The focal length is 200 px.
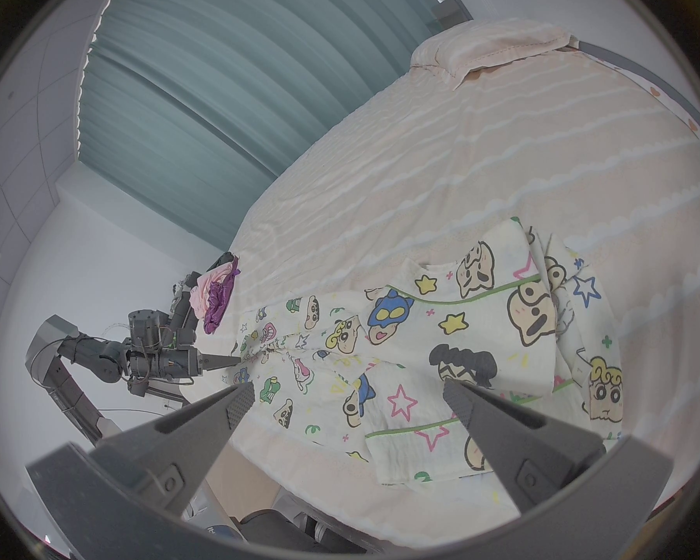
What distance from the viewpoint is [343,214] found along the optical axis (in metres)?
0.39

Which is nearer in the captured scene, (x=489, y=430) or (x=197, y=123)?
(x=489, y=430)

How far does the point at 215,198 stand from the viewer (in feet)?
5.77

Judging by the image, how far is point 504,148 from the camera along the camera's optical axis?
0.651 feet

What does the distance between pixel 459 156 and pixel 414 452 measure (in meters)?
0.35

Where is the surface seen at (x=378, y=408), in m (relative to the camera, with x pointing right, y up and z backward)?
(0.024, -0.103, -0.143)

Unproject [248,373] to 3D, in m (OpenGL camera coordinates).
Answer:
(-0.190, -0.176, -0.330)

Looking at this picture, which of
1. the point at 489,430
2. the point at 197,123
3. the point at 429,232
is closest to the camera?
the point at 489,430

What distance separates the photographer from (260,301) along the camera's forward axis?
18.44 inches

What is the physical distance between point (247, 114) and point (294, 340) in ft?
5.61

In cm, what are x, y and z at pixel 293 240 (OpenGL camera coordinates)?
(-14.6, 10.1, -50.0)

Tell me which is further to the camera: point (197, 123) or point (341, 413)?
point (197, 123)

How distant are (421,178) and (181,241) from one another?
9.718 ft

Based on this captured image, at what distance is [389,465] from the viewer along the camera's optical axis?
11.0 cm

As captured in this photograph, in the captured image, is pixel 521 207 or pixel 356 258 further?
pixel 356 258

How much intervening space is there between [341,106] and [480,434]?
1.64 meters

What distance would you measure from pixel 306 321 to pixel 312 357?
82mm

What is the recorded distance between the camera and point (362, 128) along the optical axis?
2.021 feet

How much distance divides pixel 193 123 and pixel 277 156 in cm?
79.8

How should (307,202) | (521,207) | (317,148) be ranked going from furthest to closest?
(317,148) > (307,202) > (521,207)

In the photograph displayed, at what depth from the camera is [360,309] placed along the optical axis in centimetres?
23.8

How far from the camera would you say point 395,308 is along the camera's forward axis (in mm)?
186

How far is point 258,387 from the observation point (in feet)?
0.94
